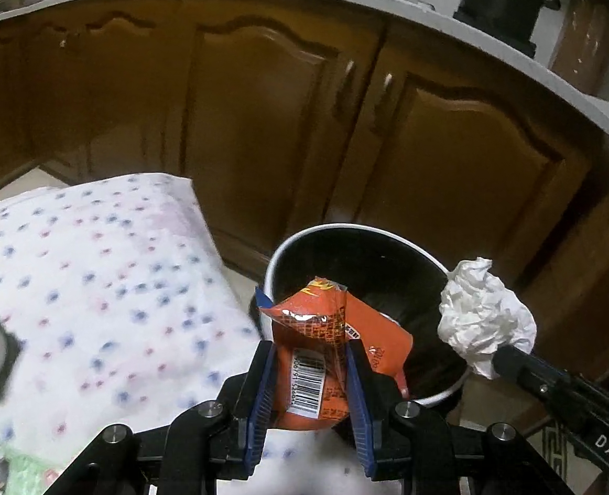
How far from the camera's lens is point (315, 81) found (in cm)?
54.7

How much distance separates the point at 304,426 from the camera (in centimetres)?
10.4

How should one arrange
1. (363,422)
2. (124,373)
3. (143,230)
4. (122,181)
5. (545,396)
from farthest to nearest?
(122,181)
(143,230)
(124,373)
(545,396)
(363,422)

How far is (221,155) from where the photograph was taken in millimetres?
715

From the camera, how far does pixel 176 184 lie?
398 millimetres

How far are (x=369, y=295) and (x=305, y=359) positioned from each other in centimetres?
27.6

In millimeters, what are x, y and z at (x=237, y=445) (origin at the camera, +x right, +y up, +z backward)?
(-16, -46, -64)

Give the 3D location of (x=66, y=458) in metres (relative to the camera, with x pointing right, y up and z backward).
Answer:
(-0.150, -0.127, -0.127)

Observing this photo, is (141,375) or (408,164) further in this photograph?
(408,164)

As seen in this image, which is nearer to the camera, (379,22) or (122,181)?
(122,181)

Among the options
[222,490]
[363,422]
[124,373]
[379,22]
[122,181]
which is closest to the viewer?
[363,422]

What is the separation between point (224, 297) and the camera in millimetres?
259

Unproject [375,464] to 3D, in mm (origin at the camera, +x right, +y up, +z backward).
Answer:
(16, -49, -60)

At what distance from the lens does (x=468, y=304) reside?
0.549 ft

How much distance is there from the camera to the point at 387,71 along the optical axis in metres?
0.49

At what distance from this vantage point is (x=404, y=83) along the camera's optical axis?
495 millimetres

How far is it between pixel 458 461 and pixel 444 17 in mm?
560

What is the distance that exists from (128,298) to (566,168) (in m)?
0.68

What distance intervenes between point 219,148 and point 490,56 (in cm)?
59.0

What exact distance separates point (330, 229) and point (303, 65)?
1.265ft

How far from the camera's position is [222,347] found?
0.717ft

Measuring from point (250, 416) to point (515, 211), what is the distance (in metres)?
0.63

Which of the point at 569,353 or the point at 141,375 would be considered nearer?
the point at 141,375
